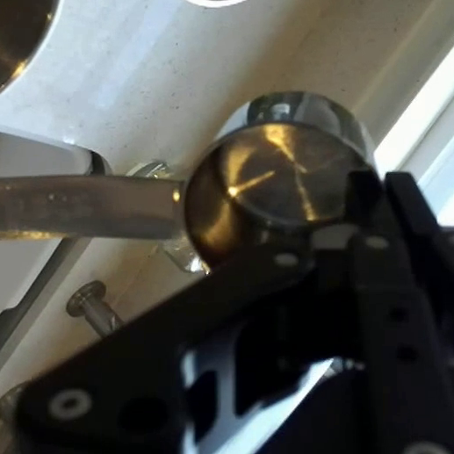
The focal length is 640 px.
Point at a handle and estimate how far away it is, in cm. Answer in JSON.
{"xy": [47, 207], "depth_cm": 18.7}
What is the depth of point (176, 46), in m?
0.637
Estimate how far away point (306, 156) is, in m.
0.168
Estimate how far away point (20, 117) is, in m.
0.545
